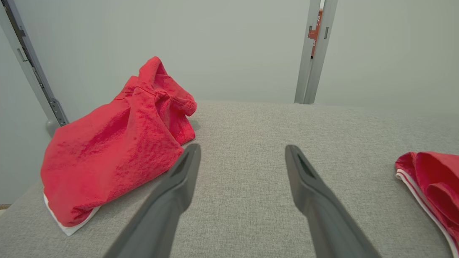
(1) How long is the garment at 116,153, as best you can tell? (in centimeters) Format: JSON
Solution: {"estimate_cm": 22.6}
